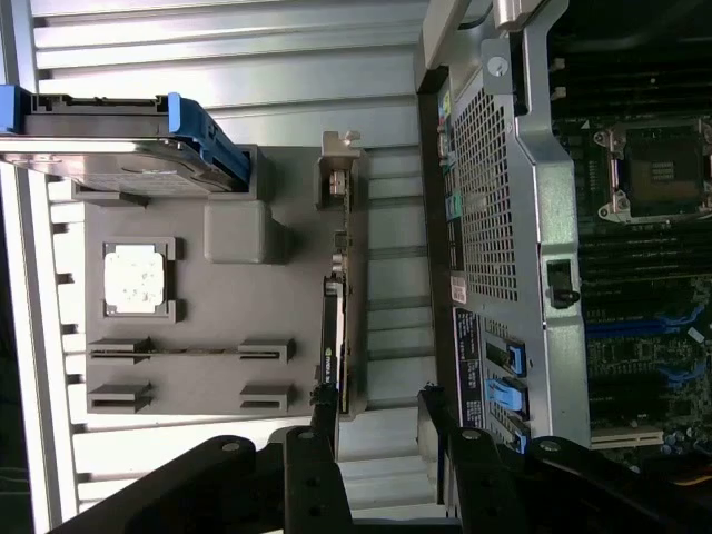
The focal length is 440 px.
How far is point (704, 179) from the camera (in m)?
0.33
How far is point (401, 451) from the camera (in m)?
0.35
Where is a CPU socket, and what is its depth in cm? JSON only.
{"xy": [659, 160], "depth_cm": 32.4}
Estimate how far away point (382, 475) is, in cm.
34.9
